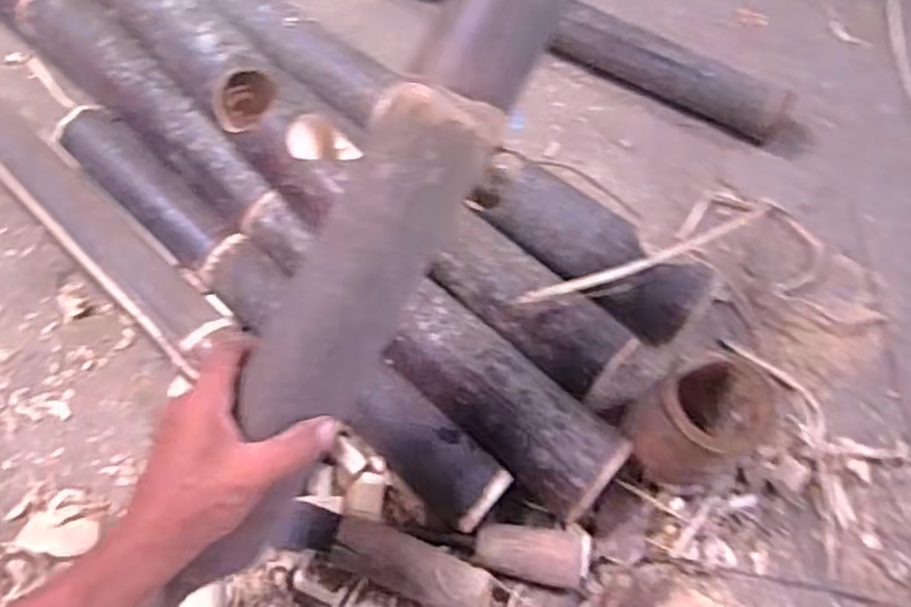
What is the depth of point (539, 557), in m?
0.569
